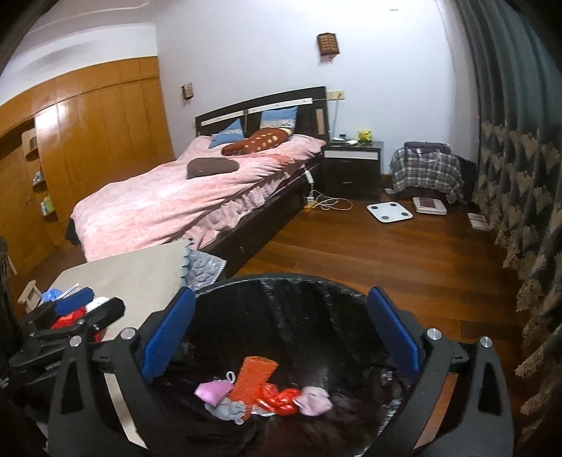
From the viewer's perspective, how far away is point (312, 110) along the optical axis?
1.834 meters

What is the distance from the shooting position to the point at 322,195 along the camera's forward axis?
74.27 inches

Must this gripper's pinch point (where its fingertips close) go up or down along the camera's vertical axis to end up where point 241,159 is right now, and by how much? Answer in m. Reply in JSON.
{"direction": "up", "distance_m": 0.497}

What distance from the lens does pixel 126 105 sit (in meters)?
2.271

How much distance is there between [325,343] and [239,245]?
0.881 meters

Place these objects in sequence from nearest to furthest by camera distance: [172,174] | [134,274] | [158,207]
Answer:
[134,274] < [158,207] < [172,174]

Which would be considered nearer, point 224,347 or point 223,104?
point 224,347

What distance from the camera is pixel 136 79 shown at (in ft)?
7.282

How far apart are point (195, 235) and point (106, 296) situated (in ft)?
1.869

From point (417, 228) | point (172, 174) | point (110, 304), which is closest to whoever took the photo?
point (110, 304)

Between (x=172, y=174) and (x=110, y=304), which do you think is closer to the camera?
(x=110, y=304)

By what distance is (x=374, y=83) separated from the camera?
1.469 meters

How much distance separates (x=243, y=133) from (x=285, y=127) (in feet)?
2.181

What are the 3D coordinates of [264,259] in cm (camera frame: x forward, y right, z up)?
(123.0, -9.9, -16.5)

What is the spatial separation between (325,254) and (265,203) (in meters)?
0.473

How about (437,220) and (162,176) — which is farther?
(162,176)

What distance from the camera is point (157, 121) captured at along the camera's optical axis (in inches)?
112.26

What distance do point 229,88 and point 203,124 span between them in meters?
0.674

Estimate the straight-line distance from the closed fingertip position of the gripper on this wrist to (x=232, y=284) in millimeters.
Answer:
234

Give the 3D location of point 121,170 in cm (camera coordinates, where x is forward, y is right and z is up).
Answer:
(251.2, -243.9, 91.8)

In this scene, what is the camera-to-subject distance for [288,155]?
4.819ft

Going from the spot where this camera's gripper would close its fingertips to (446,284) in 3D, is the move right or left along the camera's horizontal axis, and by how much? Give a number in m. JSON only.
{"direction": "right", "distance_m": 0.811}

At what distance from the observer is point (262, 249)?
4.331ft

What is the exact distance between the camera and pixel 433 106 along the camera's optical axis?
128.3 cm

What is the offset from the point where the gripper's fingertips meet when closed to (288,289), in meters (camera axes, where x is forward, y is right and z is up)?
(0.212, 0.009, -0.058)

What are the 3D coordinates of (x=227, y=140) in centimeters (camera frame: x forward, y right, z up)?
(216.9, -59.6, 99.0)

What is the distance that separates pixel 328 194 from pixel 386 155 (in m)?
0.686
